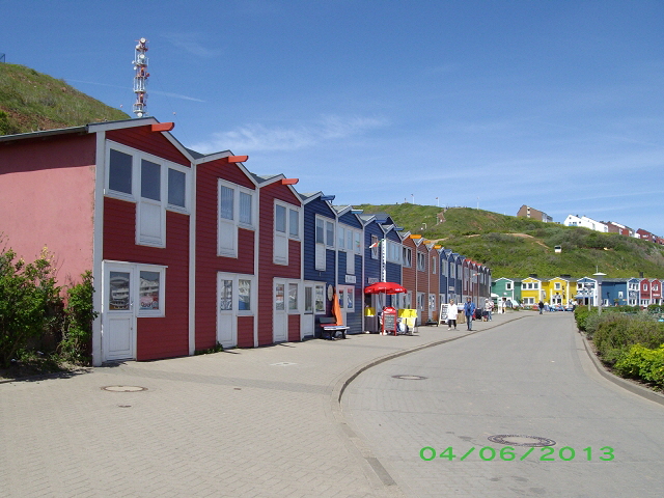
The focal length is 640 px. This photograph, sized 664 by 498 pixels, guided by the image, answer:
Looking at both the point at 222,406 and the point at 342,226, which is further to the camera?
the point at 342,226

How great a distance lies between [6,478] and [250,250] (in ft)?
47.1

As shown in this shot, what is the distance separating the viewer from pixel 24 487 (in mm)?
5406

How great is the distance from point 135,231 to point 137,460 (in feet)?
28.9

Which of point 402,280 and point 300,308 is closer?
point 300,308

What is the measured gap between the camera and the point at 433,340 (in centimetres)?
2706

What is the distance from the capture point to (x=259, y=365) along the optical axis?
15281mm

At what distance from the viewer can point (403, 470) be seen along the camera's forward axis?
6.65 metres

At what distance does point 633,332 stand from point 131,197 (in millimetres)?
13546

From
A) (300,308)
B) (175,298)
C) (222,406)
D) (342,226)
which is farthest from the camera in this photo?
(342,226)

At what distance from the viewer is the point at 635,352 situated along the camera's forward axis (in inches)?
550

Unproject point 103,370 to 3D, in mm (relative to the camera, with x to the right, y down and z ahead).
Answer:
(-4512, 2405, 12570)

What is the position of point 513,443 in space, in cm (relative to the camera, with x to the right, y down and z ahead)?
(229, 247, 808)

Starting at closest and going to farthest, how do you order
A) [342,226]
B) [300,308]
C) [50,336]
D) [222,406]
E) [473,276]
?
[222,406] → [50,336] → [300,308] → [342,226] → [473,276]

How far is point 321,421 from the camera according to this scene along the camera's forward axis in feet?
29.5

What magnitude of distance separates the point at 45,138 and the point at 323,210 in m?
13.5

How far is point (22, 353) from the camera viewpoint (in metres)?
11.4

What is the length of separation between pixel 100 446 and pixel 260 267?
13695mm

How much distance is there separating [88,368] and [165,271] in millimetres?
3524

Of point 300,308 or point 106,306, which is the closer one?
point 106,306

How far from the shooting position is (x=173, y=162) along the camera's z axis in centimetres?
1606

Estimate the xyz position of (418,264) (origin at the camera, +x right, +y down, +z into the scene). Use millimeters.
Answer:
(5841, 1014, 42969)

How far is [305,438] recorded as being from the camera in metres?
7.91
